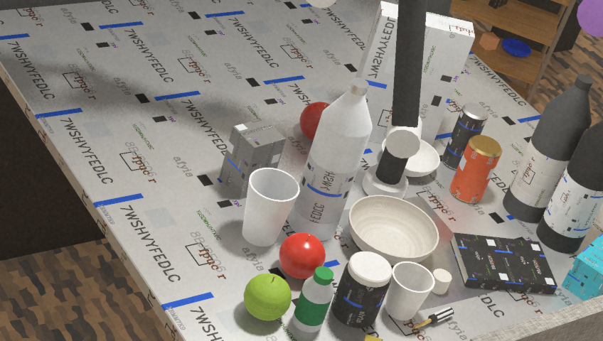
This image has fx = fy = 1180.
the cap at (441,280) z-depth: 203 centimetres
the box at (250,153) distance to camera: 206 centimetres
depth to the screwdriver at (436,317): 198 centimetres
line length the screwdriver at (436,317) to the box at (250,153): 43 centimetres
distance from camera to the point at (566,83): 426 centimetres
